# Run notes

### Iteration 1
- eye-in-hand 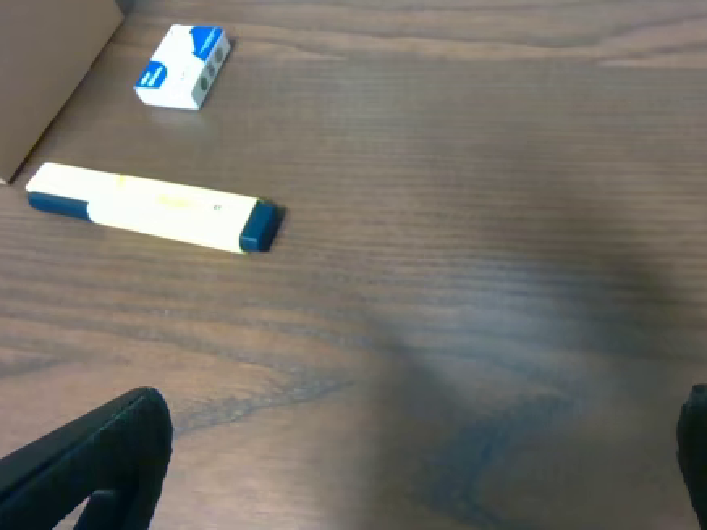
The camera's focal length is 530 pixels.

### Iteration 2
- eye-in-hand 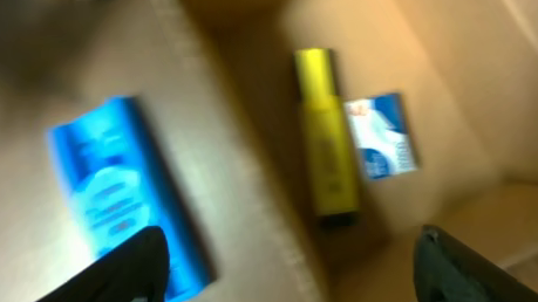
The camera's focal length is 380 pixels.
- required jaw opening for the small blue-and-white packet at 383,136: 3 cm
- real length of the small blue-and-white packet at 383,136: 5 cm
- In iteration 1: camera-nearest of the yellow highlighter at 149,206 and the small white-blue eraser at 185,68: The yellow highlighter
